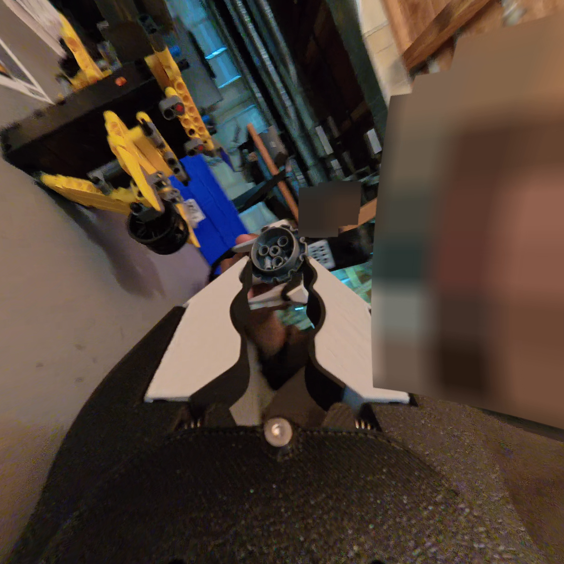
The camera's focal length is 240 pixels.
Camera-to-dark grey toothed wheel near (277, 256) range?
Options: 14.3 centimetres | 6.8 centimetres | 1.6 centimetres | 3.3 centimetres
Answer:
14.3 centimetres
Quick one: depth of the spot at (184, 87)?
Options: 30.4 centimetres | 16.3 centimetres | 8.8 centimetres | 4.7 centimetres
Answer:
16.3 centimetres
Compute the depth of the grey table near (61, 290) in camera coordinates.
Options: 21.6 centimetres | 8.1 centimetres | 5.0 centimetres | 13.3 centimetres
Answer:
13.3 centimetres
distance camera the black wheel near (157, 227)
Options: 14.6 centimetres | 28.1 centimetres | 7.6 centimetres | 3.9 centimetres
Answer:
14.6 centimetres
